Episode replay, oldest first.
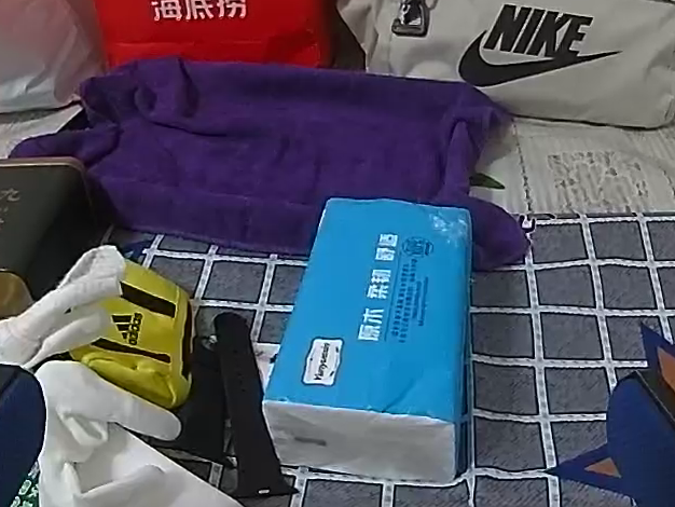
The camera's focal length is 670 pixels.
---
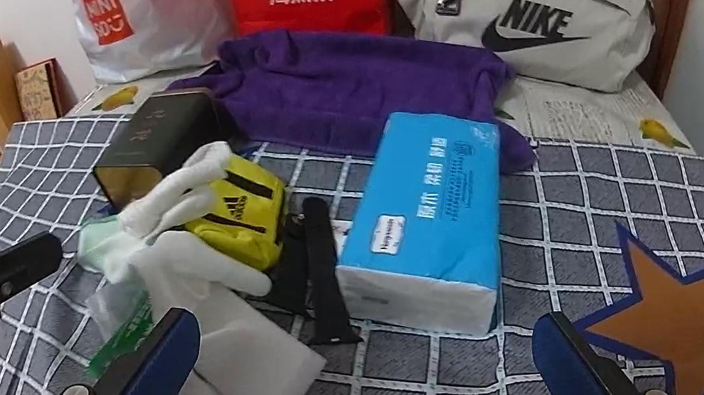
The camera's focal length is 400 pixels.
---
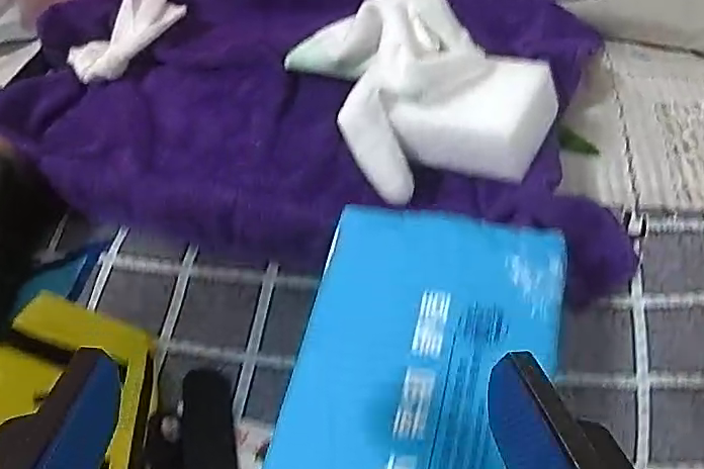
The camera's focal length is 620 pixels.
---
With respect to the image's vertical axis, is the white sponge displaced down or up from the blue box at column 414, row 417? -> up
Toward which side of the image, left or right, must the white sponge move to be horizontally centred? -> left
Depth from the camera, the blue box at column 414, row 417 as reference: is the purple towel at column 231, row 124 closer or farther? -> farther
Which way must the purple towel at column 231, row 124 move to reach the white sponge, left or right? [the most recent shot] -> right
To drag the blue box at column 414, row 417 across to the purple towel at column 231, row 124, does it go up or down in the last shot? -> up
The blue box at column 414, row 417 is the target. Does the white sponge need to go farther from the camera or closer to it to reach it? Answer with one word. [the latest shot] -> closer
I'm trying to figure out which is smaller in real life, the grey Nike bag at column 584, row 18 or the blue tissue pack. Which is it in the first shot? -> the blue tissue pack
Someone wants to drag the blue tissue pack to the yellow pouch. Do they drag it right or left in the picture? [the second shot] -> left
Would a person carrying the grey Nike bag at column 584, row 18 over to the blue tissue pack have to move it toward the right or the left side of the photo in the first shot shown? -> left
